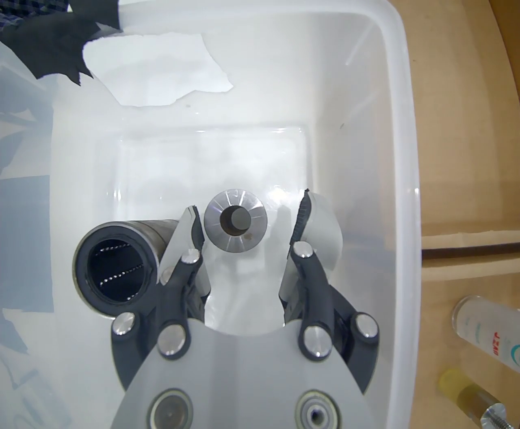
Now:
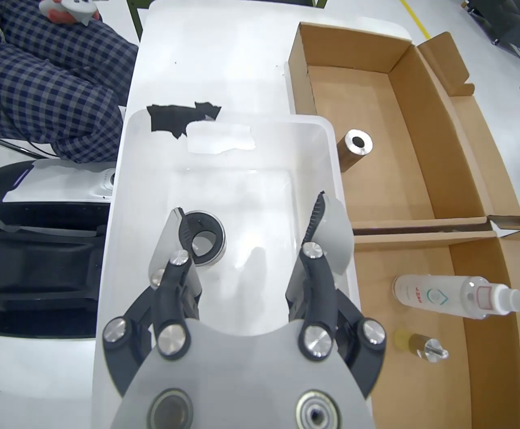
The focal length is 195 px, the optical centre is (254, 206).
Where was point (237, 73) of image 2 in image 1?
out of view
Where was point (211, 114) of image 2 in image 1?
[107, 19]
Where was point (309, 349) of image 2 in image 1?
on the gripper
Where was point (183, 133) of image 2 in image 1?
[82, 73]
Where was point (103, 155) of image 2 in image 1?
hidden
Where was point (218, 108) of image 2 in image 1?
[113, 2]
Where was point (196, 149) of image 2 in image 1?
[131, 99]
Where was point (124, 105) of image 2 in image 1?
hidden
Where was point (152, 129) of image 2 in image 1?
[36, 74]
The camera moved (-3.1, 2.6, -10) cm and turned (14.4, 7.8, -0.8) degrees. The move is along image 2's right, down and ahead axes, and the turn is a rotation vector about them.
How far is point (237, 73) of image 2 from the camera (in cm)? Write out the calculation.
Match in image 1: out of view, so can't triangulate
Depth ≈ 32.7 cm
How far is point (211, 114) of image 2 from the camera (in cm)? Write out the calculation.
Match in image 1: (107, 19)
Lens distortion: too large to triangulate
Depth ≈ 18.2 cm
